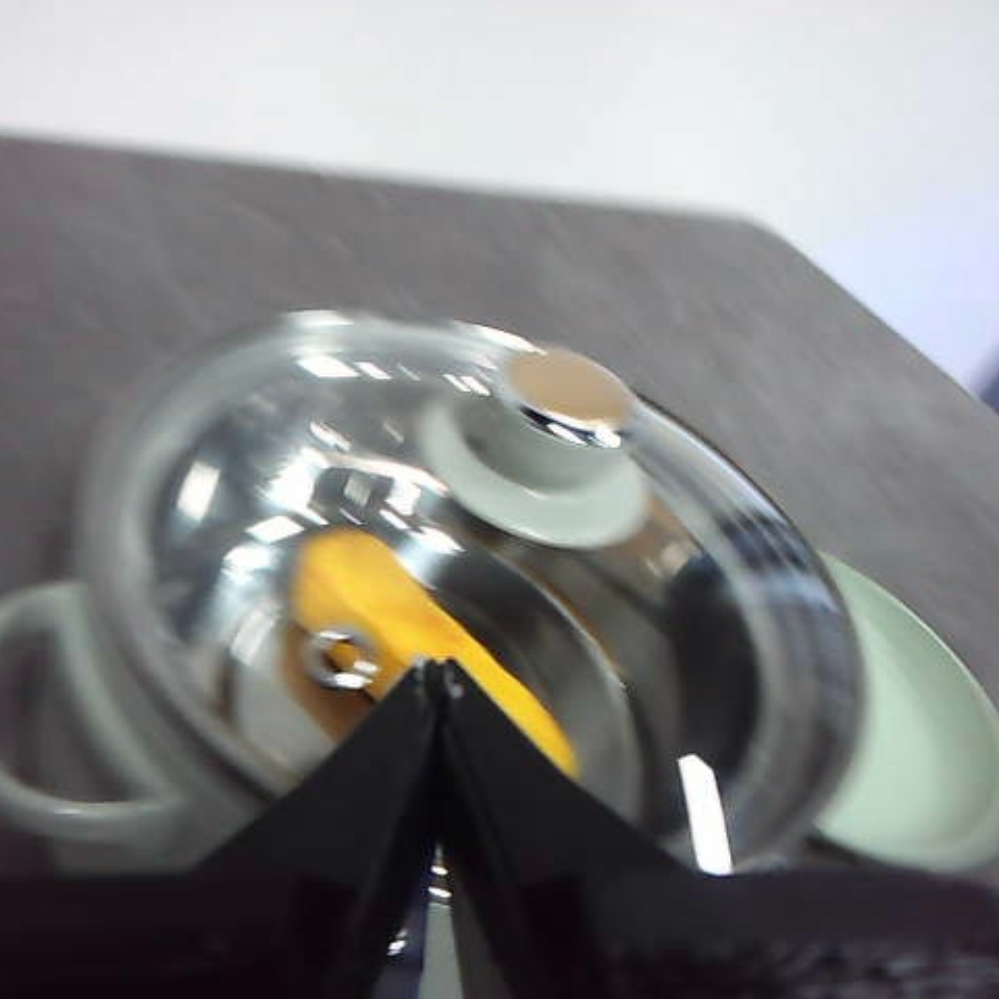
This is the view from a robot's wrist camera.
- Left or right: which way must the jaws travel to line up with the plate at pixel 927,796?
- right
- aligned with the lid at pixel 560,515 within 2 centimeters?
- nope
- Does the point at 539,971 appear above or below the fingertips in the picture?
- below
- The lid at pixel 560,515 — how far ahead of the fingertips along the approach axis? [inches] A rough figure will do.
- 5 inches
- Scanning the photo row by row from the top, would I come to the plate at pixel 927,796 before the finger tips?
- nope
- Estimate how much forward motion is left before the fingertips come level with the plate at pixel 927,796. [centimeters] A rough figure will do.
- 27 centimeters
